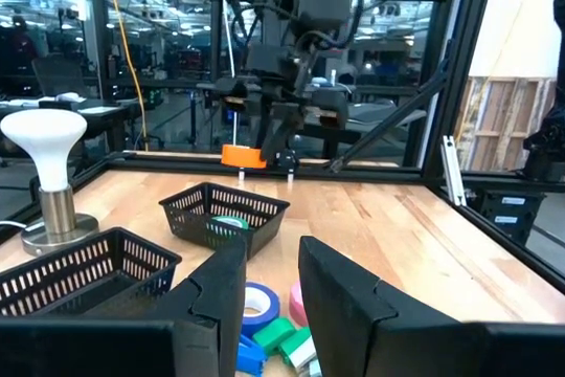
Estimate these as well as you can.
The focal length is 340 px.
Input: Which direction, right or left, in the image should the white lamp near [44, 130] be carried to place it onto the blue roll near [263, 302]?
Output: Right.
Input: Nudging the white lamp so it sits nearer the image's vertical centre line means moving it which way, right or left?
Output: Right.
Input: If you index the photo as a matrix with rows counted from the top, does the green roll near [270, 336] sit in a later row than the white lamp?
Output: Yes.
